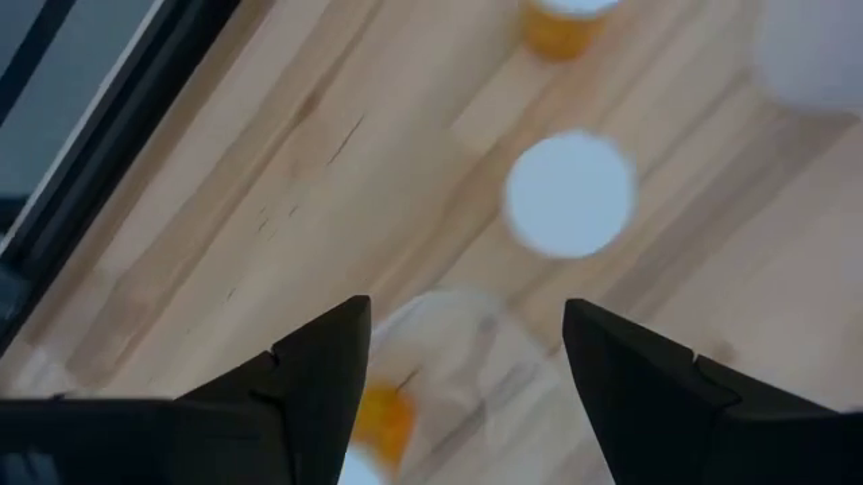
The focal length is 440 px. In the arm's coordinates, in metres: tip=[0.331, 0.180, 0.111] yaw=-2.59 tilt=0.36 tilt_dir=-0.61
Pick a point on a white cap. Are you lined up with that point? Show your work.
White cap: at (571, 182)
Going straight down, the gripper lands at: (489, 279)
Offset right in the image ≈ 0.031 m
Offset up in the image ≈ 0.041 m
Image right, in the arm's axes = (cos(yaw), sin(yaw)) = (cos(-2.59), sin(-2.59)) = (-0.852, -0.524)
Image up, in the arm's axes = (-sin(yaw), cos(yaw)) = (0.524, -0.852)
Move = offset right × image right + offset up × image up = 0.031 × (-0.852, -0.524) + 0.041 × (0.524, -0.852) = (-0.005, -0.051) m
Goal = tip + move = (0.331, 0.180) + (-0.005, -0.051) = (0.326, 0.129) m
Distance to move = √((-0.005)² + (-0.051)²) = 0.051 m
Lined up (within 0.02 m)? 0.051 ≥ 0.02, so no
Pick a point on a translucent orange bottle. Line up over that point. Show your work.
Translucent orange bottle: at (564, 22)
Going straight down, the gripper lands at: (489, 279)
Offset right in the image ≈ 0.030 m
Offset up in the image ≈ 0.101 m
Image right, in the arm's axes = (cos(yaw), sin(yaw)) = (cos(-2.59), sin(-2.59)) = (-0.852, -0.524)
Image up, in the arm's axes = (-sin(yaw), cos(yaw)) = (0.524, -0.852)
Move = offset right × image right + offset up × image up = 0.030 × (-0.852, -0.524) + 0.101 × (0.524, -0.852) = (0.027, -0.102) m
Goal = tip + move = (0.331, 0.180) + (0.027, -0.102) = (0.358, 0.078) m
Distance to move = √(0.027² + (-0.102)²) = 0.106 m
Already lined up (within 0.02 m)? 0.106 ≥ 0.02, so no
